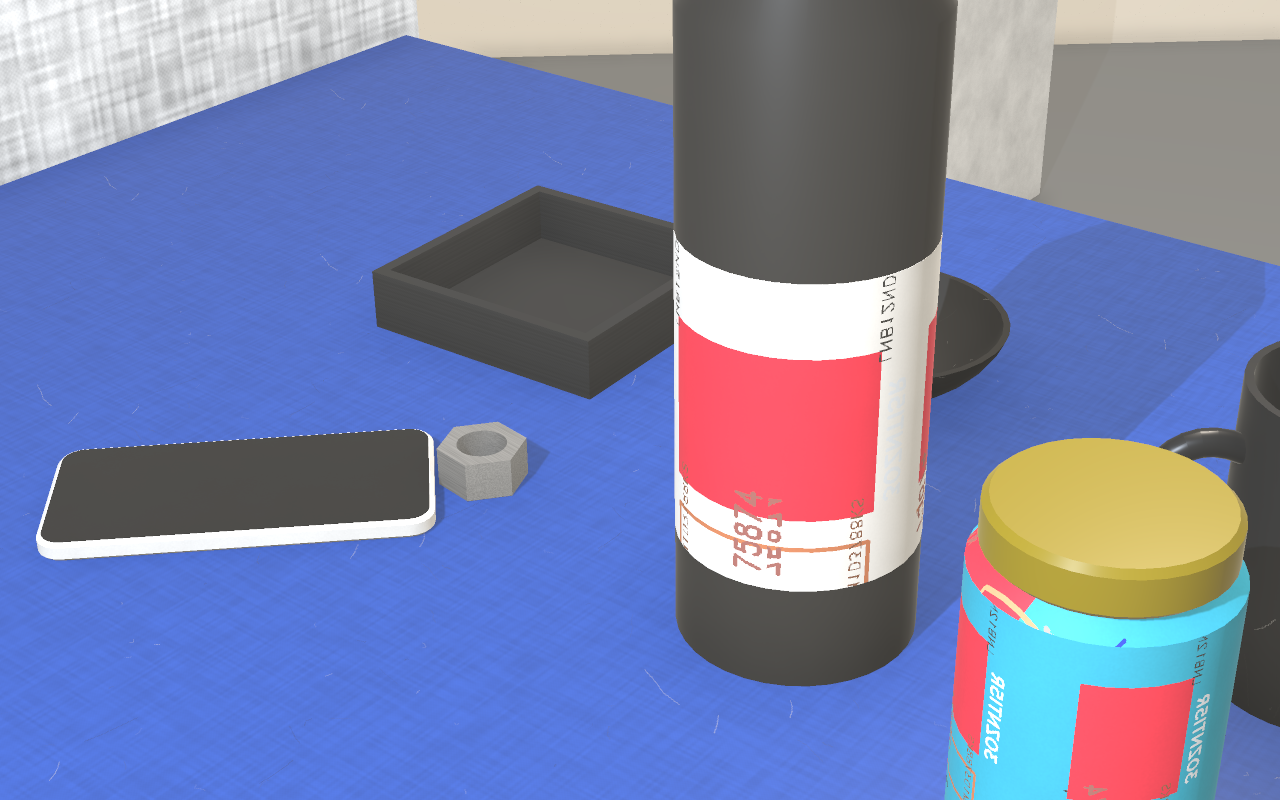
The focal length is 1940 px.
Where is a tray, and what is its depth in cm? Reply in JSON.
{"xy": [543, 278], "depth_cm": 96.1}
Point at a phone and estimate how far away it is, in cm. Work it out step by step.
Position in the image: (239, 494)
Edges: (45, 506), (434, 480)
Apparent size = √((434 − 45)² + (506 − 480)²) = 390 px
Real size ≈ 15.4 cm
Distance from the camera = focal length × real size / apparent size = 1940 × 15.4 / 390 = 76.6 cm
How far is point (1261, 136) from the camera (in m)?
3.189
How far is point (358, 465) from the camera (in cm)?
79.6
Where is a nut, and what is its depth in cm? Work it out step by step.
Position in the image: (482, 461)
Edges: (438, 465), (526, 457)
Apparent size = √((526 − 438)² + (465 − 457)²) = 88 px
Real size ≈ 3.6 cm
Distance from the camera = focal length × real size / apparent size = 1940 × 3.6 / 88 = 79.4 cm
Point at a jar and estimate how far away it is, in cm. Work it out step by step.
Position in the image: (1097, 627)
Edges: (960, 613), (1241, 636)
Apparent size = √((1241 − 960)² + (636 − 613)²) = 282 px
Real size ≈ 7.1 cm
Distance from the camera = focal length × real size / apparent size = 1940 × 7.1 / 282 = 48.8 cm
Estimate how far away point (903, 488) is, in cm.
65.5
